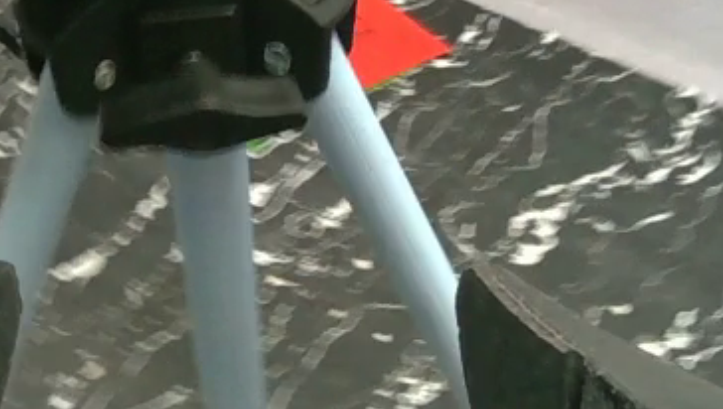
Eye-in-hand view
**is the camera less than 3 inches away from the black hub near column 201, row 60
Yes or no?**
no

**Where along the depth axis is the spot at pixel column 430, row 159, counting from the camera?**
21.1 inches

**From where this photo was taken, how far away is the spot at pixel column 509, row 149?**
21.4 inches

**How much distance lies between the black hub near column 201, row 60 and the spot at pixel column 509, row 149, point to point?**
16.3 inches

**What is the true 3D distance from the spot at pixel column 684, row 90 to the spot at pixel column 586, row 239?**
6.3 inches

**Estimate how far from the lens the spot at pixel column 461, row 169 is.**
20.9 inches

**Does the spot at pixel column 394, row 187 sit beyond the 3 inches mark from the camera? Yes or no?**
yes

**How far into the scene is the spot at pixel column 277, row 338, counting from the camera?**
17.3 inches

